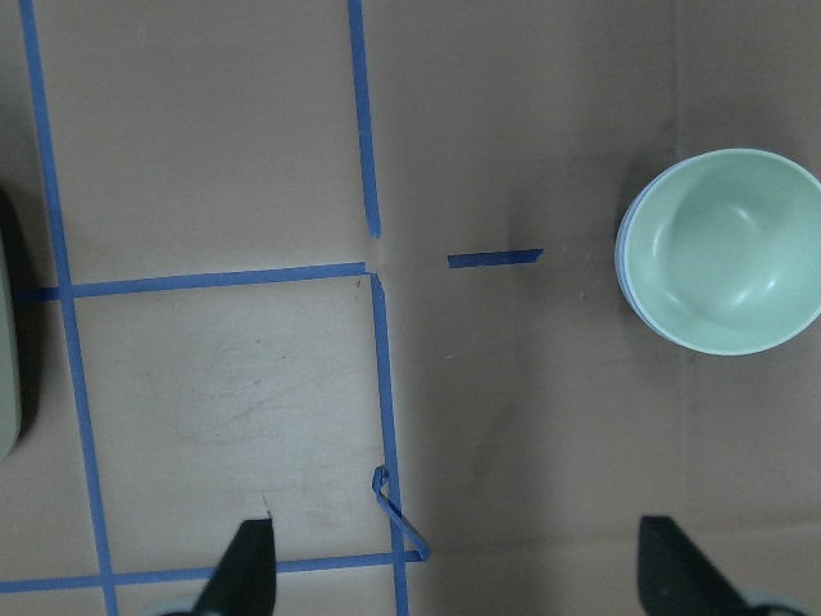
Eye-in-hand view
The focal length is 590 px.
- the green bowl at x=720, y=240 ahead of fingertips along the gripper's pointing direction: 0.30 m
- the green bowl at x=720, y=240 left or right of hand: right
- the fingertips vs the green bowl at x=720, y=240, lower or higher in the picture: lower
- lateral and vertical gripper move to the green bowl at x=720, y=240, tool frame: 0.22 m to the right, 0.08 m up
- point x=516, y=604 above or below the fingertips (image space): below
